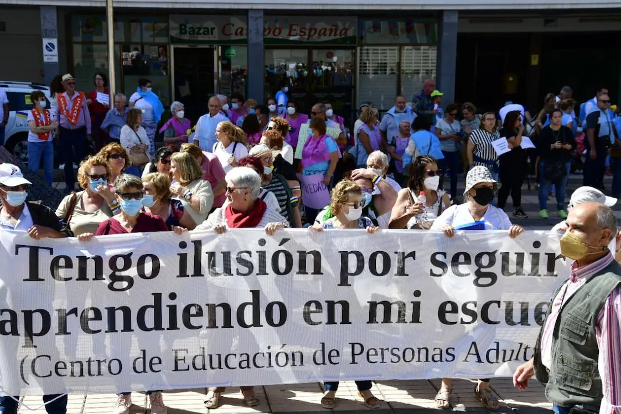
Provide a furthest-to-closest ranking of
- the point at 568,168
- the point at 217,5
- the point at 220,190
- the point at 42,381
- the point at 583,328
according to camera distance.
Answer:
1. the point at 217,5
2. the point at 568,168
3. the point at 220,190
4. the point at 42,381
5. the point at 583,328

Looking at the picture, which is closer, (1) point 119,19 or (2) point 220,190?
(2) point 220,190

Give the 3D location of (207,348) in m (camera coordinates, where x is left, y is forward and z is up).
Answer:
(0.69, 5.21, -0.95)

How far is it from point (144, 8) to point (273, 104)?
5214 millimetres

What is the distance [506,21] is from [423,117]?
13.5 m

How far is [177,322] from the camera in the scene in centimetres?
517

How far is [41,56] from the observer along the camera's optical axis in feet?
73.3

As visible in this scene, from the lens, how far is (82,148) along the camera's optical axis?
45.1 ft

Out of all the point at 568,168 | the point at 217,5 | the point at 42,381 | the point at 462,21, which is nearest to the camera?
the point at 42,381

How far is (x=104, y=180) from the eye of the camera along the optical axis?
6031mm

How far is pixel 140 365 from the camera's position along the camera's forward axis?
5141 mm

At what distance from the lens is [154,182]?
5721 mm

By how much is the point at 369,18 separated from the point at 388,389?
1764 cm

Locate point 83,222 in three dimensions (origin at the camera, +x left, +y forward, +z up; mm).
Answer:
(1708, 5836, -114)

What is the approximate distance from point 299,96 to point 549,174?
11.1 meters

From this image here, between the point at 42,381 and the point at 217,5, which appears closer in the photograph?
the point at 42,381

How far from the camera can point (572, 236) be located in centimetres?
359

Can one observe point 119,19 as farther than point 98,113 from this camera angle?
Yes

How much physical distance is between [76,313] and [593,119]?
442 inches

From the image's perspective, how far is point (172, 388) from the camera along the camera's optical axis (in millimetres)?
5205

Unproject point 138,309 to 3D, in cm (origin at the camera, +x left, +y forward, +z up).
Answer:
(113, 513, -68)

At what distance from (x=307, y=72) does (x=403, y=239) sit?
57.6ft

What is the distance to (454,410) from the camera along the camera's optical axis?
5482 mm
